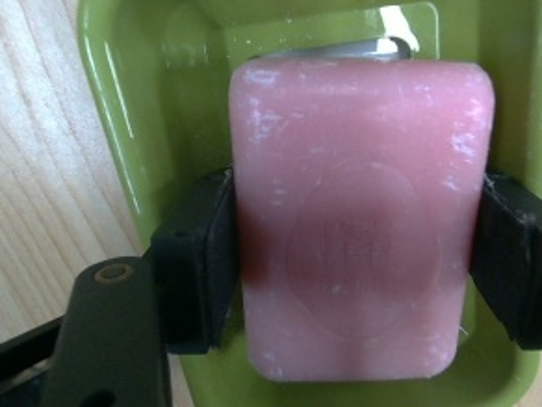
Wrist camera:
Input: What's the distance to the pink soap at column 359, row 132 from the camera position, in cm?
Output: Estimated at 7.3 cm.
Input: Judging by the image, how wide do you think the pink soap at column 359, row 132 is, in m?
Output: 0.047 m or so.
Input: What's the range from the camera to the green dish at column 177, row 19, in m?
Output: It's about 0.088 m away.
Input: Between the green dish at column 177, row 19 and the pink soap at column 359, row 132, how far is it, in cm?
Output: Just about 4.9 cm.
